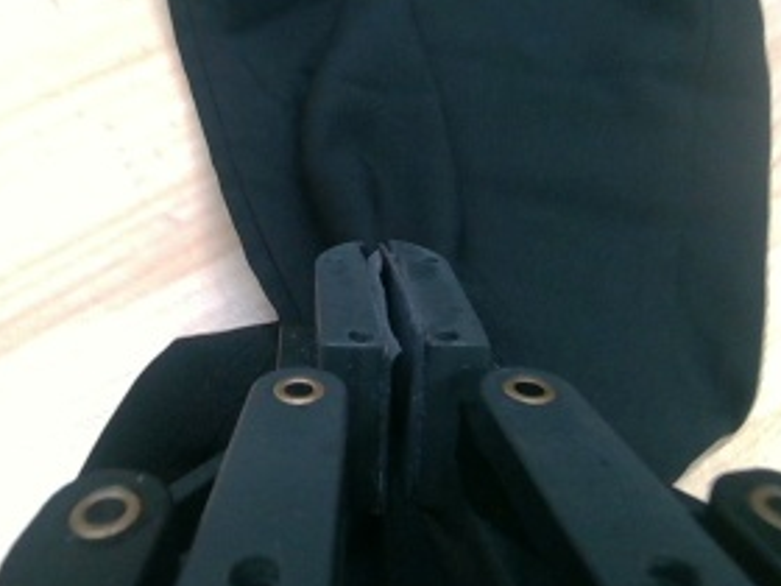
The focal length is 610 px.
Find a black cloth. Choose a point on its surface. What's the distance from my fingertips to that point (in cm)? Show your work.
Where the fingertips would meet: pixel (364, 300), depth ≈ 11.4 cm
Black cloth: pixel (478, 85), depth ≈ 18.1 cm
Forward = object depth - fingertip depth = 18.1 - 11.4 = 6.7 cm
Right of the fingertips ≈ 4.0 cm
Down from the fingertips ≈ -6.0 cm
Straight-line distance = sqrt(forward^2 + right^2 + down^2) = sqrt(6.7^2 + 4.0^2 + (-6.0)^2) = 9.8 cm
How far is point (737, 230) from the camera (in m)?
0.145
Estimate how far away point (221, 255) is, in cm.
15.2
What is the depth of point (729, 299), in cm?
13.2
